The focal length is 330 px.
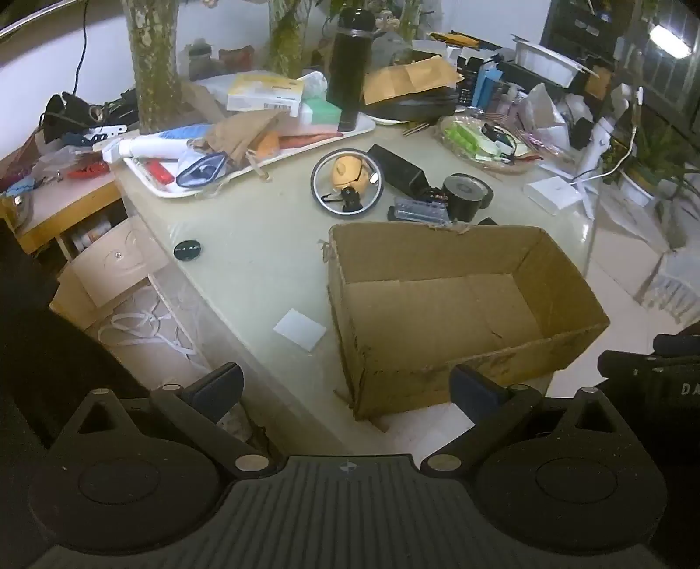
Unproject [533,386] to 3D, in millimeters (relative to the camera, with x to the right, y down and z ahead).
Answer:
(176, 89, 260)

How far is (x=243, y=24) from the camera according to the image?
2.362ft

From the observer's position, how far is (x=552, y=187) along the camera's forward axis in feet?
1.683

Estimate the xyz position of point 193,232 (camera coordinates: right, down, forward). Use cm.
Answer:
(-17.6, -6.7, 34.1)

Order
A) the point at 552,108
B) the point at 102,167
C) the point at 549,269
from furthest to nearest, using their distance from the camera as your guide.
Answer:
the point at 552,108 → the point at 102,167 → the point at 549,269

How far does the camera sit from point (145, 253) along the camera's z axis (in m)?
0.653

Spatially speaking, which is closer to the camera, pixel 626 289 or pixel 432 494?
pixel 432 494

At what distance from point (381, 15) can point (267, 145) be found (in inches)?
15.02

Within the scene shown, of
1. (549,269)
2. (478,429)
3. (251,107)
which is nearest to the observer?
(478,429)

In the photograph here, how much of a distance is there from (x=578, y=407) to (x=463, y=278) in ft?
0.894

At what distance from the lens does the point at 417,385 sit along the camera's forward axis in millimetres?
199

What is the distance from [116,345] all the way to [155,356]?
0.431 ft

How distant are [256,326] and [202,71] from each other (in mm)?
827

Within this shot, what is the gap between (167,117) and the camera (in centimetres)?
41.9

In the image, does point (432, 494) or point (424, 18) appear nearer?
point (432, 494)

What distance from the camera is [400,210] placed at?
36.8 centimetres

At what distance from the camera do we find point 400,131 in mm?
606

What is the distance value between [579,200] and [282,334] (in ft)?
2.091

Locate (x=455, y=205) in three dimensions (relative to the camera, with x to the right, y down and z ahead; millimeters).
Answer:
(141, -111, 397)

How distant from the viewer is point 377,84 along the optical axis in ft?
1.787

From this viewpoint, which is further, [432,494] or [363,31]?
[363,31]

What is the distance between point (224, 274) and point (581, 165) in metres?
0.732

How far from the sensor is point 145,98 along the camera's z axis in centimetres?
37.4
